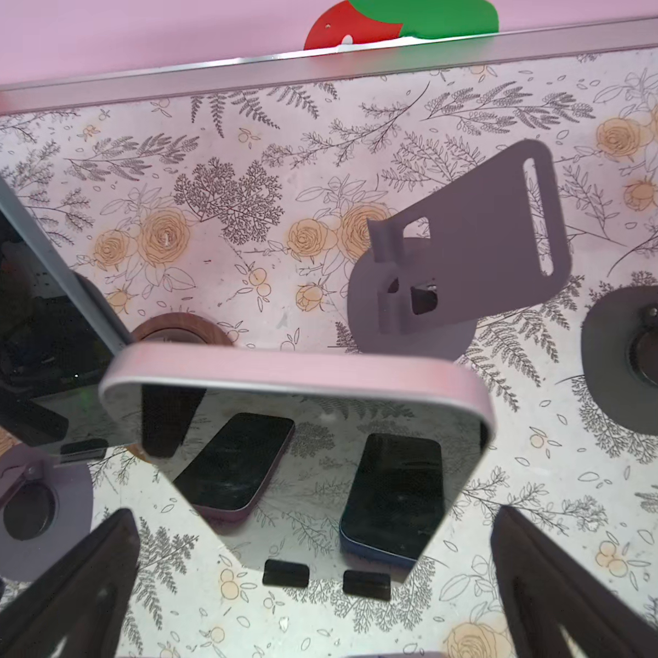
**Question:** Is the floral-print cloth seen at (206,202) within reach for the gripper fingertips if they can only go 20 inches in a straight line? Yes or no?
**Answer:** yes

**Question:** Can you tell me if the floral-print cloth seen at (206,202) is right or left of the grey phone stand seen at (425,286) in this shot?
**Answer:** left

**Question:** Does the floral-print cloth seen at (206,202) lie farther from the camera than the grey phone stand seen at (425,286), or closer to it?
**Answer:** farther

